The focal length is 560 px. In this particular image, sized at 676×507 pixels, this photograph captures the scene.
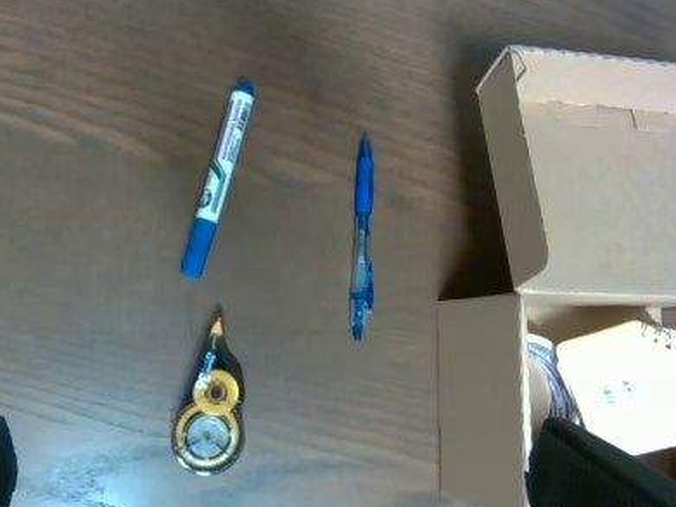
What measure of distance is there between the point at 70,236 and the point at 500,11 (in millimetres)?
372

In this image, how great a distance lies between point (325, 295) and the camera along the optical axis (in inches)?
15.54

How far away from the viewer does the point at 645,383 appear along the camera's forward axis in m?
0.385

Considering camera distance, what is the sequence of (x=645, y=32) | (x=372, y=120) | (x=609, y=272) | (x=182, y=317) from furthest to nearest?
(x=645, y=32) > (x=372, y=120) > (x=182, y=317) > (x=609, y=272)

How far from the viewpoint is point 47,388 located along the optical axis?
336 mm

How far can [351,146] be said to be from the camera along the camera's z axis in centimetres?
41.4

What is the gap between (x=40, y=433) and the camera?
0.332 metres

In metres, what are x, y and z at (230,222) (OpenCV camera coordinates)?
(-0.075, -0.021, 0.381)

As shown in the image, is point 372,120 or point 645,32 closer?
point 372,120

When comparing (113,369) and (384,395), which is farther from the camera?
(384,395)

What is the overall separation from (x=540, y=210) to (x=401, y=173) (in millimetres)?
136

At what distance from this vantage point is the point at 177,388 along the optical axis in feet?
1.177

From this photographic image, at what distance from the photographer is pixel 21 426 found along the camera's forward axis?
0.329 metres

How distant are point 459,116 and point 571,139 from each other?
0.102 m

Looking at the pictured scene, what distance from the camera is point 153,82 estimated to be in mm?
377

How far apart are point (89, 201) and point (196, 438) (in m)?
0.170

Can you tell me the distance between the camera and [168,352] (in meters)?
0.360

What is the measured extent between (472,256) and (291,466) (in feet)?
0.650

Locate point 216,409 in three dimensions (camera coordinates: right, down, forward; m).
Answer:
(-0.078, 0.099, 0.353)

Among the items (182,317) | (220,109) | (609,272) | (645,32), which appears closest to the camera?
(609,272)

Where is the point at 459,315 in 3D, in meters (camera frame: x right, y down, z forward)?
(0.079, 0.041, 0.388)

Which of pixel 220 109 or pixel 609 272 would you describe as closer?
pixel 609 272

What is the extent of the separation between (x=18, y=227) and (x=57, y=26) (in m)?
0.142
